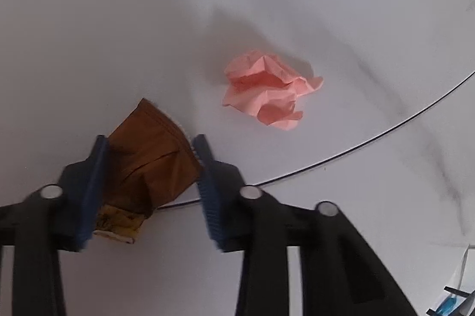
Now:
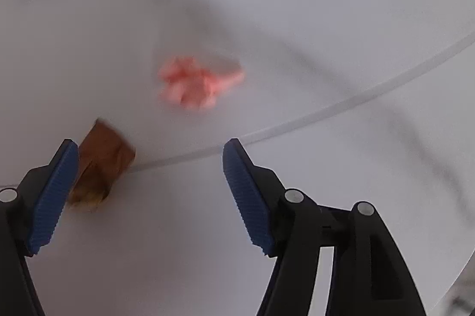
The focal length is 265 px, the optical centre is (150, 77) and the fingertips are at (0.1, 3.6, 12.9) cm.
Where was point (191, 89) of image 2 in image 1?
[284, 100]
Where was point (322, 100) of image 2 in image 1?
[384, 117]
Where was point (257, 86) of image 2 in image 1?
[333, 97]
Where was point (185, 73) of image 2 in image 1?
[268, 75]
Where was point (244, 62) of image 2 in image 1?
[315, 65]
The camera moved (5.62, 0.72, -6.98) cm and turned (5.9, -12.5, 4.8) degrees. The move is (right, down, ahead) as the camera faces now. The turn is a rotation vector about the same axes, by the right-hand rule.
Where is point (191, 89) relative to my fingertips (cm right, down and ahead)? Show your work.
Match in image 1: (284, 100)
Lens distortion: noticeable, but triangulation still works here
With the camera's turn undone = (284, 100) rotated by (-5.9, 12.5, -4.8) degrees = (373, 118)
Disparity in x = 373 - 191 = 182 px
Pixels from centre = 373 - 150 = 223 px
Depth = (focal length * move right - pixels from centre * move ahead) / disparity = (265 * 5.62 - 223 * (-6.98)) / 182 = (1489.3 - (-1556.54)) / 182 = 3045.84 / 182 = 16.7 cm
Right of the camera = (x - centre x) * depth / focal length = (191 - 150) * 16.7 / 265 = 2.6 cm
Down from the camera = (y - centre y) * depth / focal length = (89 - 77) * 16.7 / 265 = 0.8 cm
From the fingertips = (right, down, depth) - fingertips = (2.6, 0.8, 16.7) - (0.1, 3.6, 12.9) = (2.5, -2.8, 3.8) cm
Between the fingers? no
